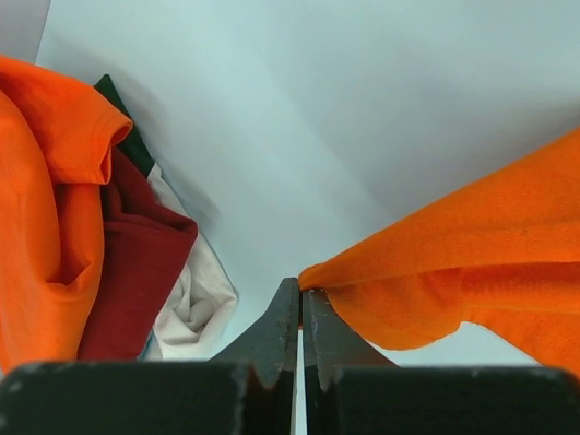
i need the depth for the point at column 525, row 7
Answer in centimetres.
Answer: Approx. 18.1 centimetres
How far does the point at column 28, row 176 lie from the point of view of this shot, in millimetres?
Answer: Approx. 272 millimetres
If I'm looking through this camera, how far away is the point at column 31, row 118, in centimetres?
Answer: Approx. 31.1 centimetres
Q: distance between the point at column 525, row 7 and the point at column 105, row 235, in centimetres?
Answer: Approx. 25.5 centimetres
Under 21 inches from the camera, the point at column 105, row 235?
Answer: Yep
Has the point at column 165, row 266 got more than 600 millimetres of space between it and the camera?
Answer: Nope
